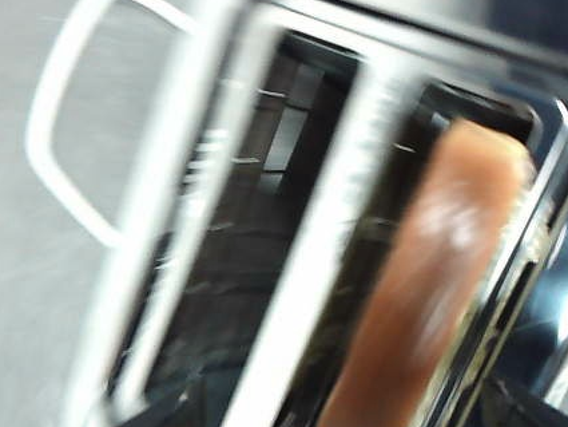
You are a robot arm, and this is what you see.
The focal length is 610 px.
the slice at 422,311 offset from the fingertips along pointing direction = 1.0 centimeters
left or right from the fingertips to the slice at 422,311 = Right
